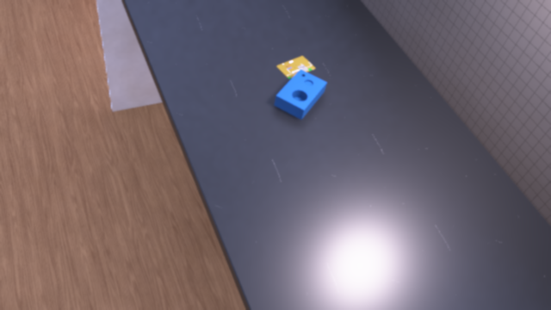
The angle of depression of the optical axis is 50°.
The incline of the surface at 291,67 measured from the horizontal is 0°.
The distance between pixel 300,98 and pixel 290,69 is 11cm.
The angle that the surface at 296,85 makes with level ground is 1°.
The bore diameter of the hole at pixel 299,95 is 4cm.
